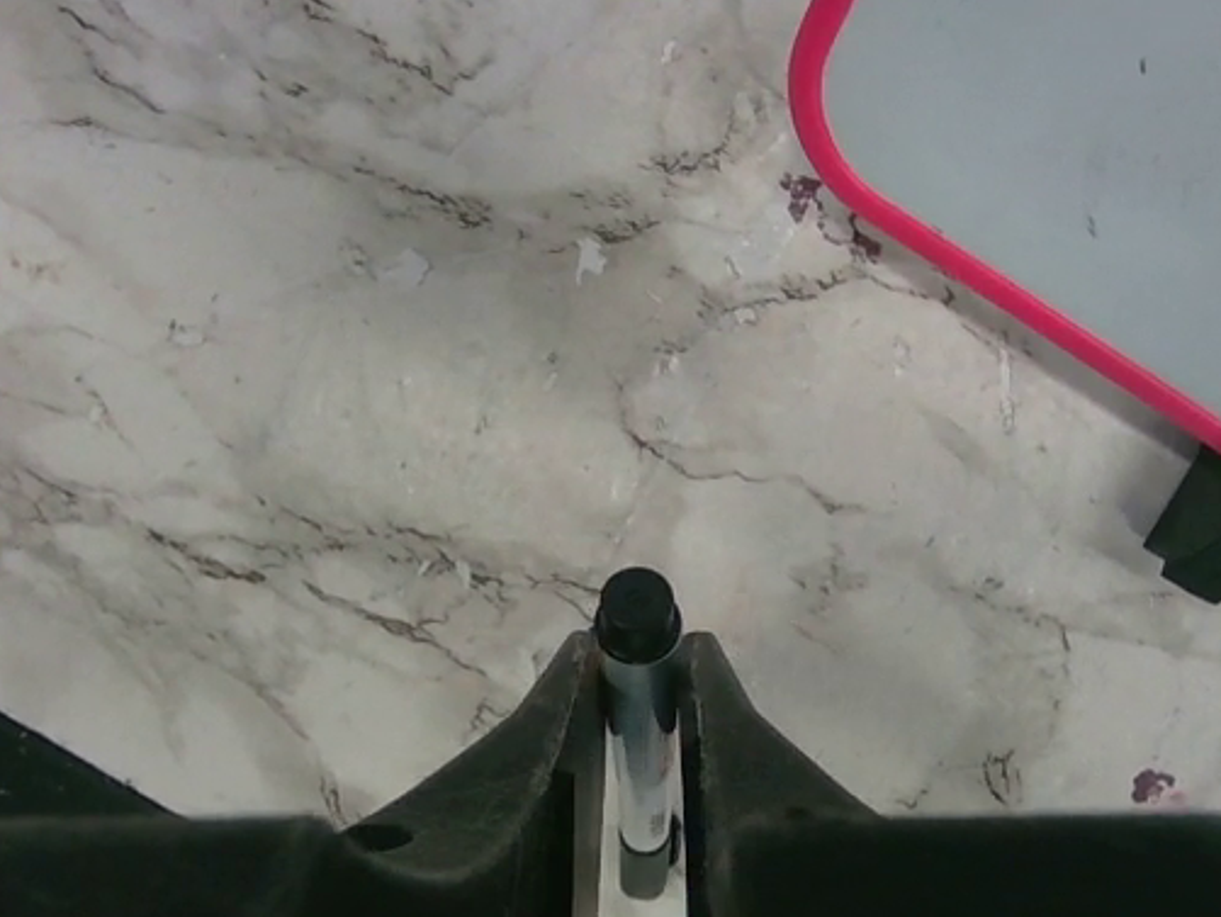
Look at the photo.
Q1. Give your best guess for how wide the smooth black plastic cap at (638, 626) is. Round it.
A1. The width across the smooth black plastic cap at (638, 626) works out to 1 centimetre.

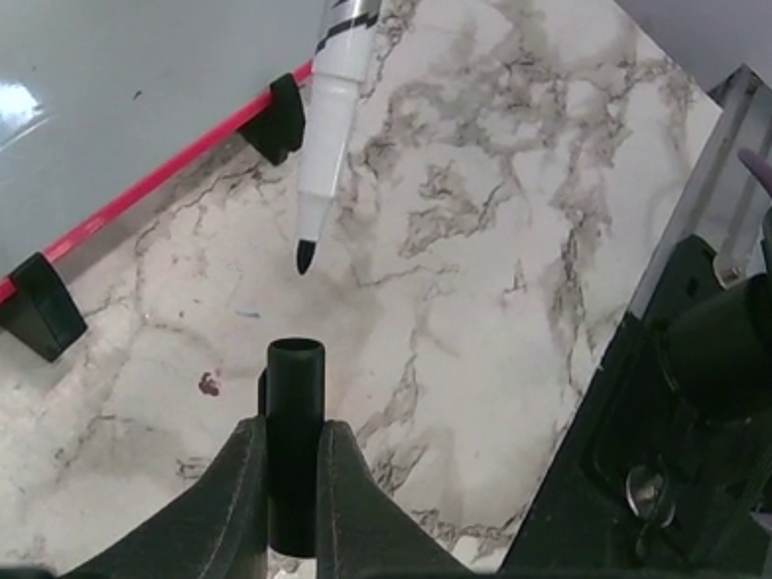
Q2. Give your best guess for how wide the black clip at (38, 314) is. Round it.
A2. The width across the black clip at (38, 314) works out to 3 centimetres.

